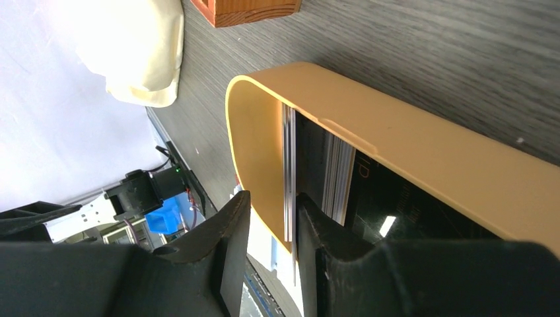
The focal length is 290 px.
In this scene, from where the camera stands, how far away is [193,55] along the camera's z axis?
0.313m

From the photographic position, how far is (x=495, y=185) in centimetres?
7.0

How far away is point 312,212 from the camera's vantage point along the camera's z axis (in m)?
0.108

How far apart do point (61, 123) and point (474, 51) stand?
0.864 m

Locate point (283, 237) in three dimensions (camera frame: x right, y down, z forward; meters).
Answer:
(0.005, 0.049, 0.184)

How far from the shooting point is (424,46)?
0.102 meters

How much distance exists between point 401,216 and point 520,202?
0.168ft

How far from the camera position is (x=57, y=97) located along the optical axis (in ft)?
2.183

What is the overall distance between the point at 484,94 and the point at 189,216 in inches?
36.67

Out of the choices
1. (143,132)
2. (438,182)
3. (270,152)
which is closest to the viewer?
(438,182)

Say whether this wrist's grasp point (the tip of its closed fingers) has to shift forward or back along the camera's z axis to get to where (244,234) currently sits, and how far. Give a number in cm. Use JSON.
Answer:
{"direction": "back", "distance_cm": 3.6}

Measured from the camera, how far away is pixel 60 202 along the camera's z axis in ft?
2.750

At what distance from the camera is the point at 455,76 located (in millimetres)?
97

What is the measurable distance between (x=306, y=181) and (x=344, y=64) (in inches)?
2.51

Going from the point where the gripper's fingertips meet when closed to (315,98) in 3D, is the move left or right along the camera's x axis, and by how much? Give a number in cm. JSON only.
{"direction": "right", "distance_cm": 1.8}

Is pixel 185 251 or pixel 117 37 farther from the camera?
pixel 117 37

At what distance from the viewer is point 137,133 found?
0.852m

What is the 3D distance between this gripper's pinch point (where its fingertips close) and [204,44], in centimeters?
19.7

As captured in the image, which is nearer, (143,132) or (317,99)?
(317,99)

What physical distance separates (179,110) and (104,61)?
147 mm

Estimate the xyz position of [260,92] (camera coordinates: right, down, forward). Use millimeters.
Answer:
(-9, -40, 164)

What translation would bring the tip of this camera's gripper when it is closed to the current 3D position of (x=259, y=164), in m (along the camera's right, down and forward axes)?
(-0.008, -0.016, 0.045)

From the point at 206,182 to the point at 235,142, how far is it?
345 mm

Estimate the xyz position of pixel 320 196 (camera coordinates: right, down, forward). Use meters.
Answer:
(0.023, 0.018, 0.152)

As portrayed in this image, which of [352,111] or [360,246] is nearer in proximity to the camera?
[360,246]

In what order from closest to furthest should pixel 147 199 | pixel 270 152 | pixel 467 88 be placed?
pixel 467 88 < pixel 270 152 < pixel 147 199

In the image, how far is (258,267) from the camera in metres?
0.420
